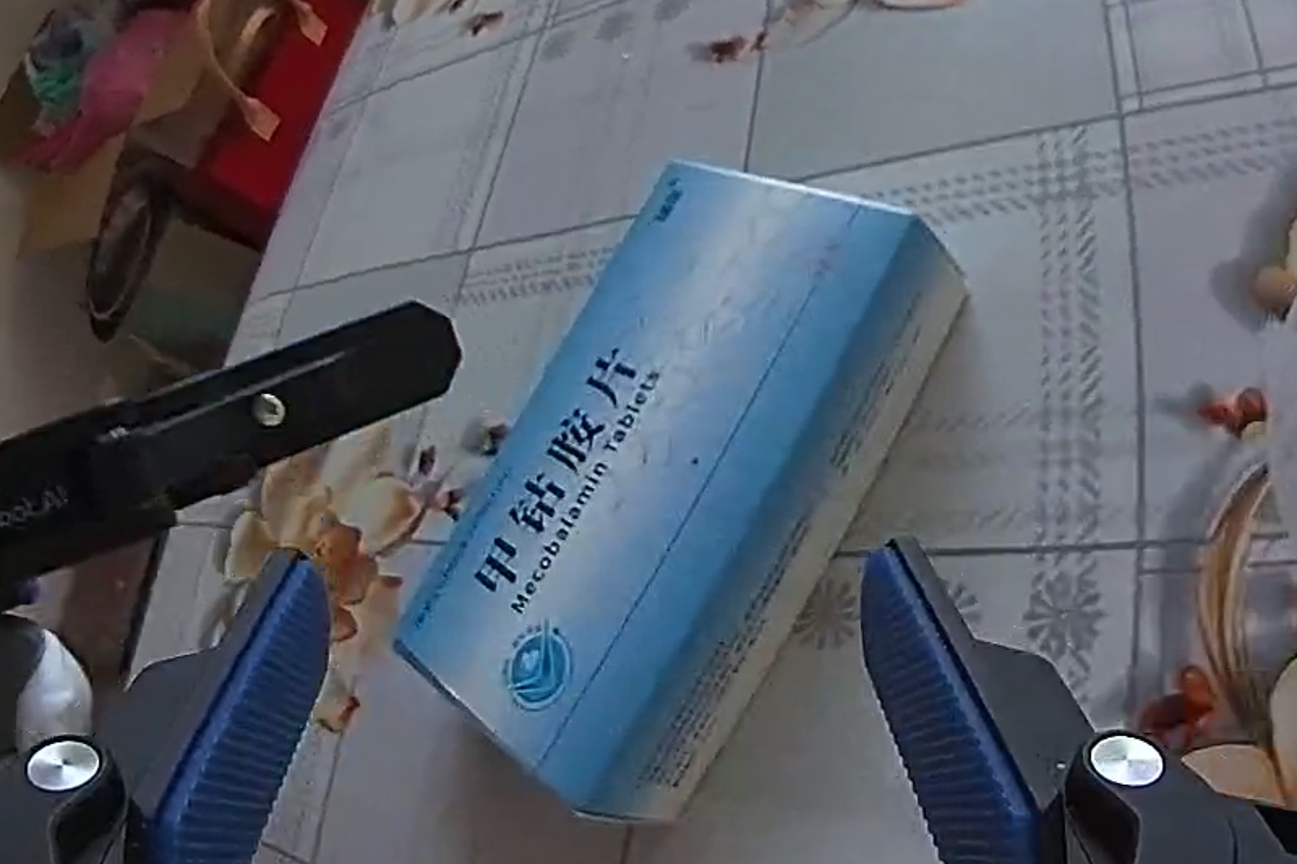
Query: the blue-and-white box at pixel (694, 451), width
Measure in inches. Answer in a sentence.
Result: The span of the blue-and-white box at pixel (694, 451) from edge to edge is 2.9 inches.
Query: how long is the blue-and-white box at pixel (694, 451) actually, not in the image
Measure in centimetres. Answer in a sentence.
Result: From one end to the other, the blue-and-white box at pixel (694, 451) is roughly 12.9 centimetres.
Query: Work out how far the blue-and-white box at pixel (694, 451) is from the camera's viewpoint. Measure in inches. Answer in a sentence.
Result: The range from the camera to the blue-and-white box at pixel (694, 451) is 7.6 inches.
